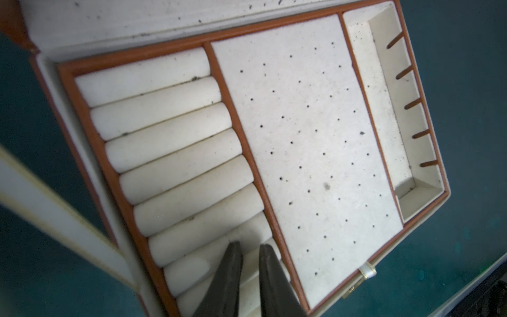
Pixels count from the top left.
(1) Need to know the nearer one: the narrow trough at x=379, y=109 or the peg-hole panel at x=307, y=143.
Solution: peg-hole panel
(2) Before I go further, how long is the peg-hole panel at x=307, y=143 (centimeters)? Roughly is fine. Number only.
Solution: 14
